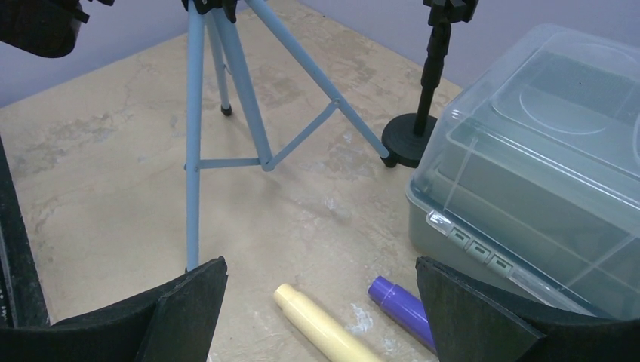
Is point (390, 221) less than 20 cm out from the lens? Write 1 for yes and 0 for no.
0
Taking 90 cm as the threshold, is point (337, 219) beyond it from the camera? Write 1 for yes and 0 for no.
0
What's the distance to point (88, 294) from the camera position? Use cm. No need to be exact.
~40 cm
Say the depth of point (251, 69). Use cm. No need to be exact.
~67 cm
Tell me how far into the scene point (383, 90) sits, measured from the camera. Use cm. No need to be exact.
~61 cm
